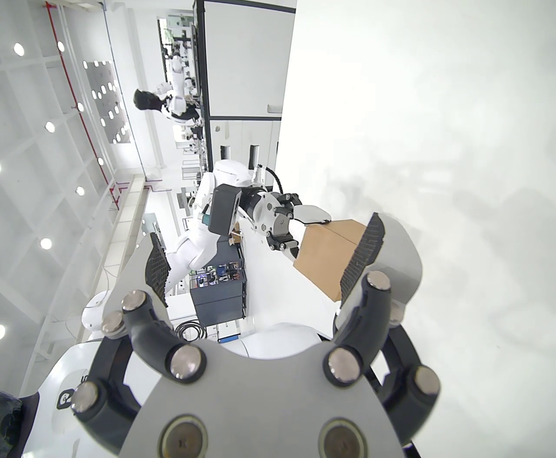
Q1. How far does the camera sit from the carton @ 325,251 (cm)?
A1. 26.0

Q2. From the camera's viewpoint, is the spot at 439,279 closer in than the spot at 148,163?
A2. Yep.

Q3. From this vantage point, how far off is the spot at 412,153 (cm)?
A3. 25.9

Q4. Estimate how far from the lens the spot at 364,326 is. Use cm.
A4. 6.2

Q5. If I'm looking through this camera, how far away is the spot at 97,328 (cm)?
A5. 47.6

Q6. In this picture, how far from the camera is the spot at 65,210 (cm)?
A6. 405.2

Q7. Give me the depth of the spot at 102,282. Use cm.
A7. 454.2

